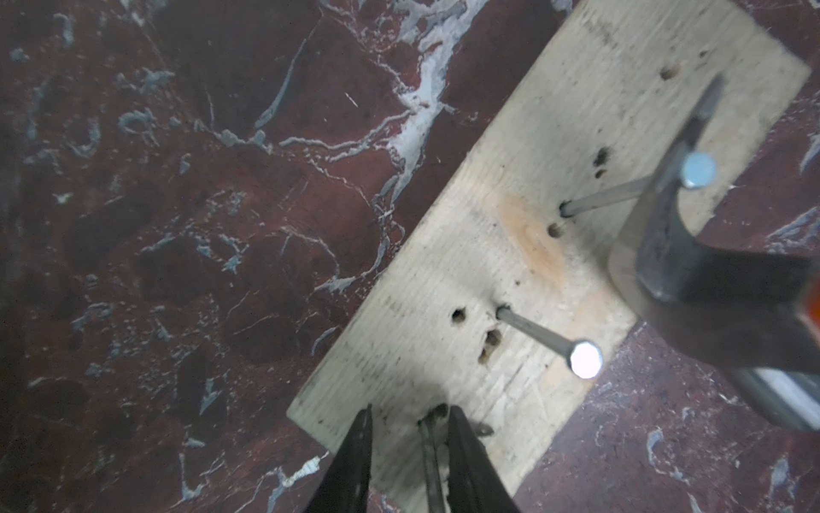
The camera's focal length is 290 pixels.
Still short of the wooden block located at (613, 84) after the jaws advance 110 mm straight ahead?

no

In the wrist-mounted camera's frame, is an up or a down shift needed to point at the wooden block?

up

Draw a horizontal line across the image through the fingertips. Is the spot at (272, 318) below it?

no

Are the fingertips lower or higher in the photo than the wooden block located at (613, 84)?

lower

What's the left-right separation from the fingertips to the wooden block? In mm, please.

right: 71 mm

